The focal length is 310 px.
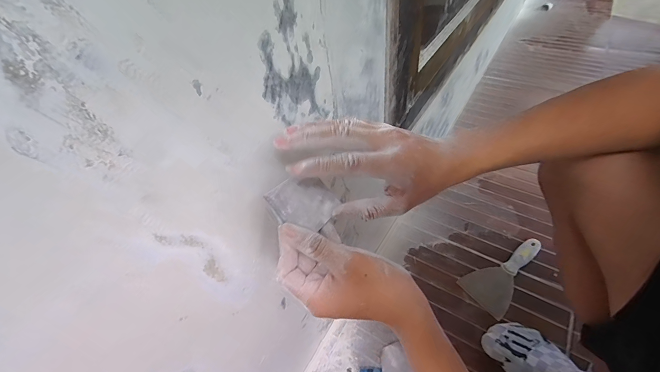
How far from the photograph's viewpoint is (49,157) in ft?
0.49

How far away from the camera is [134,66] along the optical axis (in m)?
0.17

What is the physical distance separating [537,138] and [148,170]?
315mm

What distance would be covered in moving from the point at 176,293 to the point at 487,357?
0.56 m

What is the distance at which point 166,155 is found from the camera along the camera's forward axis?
200mm

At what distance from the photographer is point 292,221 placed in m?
0.27

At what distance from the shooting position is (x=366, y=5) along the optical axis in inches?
13.37

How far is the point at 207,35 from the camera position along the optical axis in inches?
7.78

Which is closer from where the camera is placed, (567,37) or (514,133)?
(514,133)

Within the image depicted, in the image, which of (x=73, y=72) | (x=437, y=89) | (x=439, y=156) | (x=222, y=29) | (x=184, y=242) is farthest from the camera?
(x=437, y=89)

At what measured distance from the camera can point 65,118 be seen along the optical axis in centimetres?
14.9

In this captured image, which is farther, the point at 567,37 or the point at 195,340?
the point at 567,37

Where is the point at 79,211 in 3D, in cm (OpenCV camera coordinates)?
(-13.5, 1.4, 16.7)

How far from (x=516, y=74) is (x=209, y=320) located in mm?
1365

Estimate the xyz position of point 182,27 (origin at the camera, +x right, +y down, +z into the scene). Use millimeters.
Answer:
(-86, -93, 182)

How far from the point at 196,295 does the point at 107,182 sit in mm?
132

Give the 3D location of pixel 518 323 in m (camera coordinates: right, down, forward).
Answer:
(0.355, 0.258, 0.582)

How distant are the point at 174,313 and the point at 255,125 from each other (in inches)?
6.53

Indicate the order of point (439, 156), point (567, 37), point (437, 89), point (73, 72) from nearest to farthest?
1. point (73, 72)
2. point (439, 156)
3. point (437, 89)
4. point (567, 37)

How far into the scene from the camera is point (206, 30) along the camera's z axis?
7.70 inches

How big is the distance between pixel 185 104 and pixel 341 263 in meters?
0.16

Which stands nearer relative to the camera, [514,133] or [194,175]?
[194,175]

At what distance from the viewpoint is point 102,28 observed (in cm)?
15.0
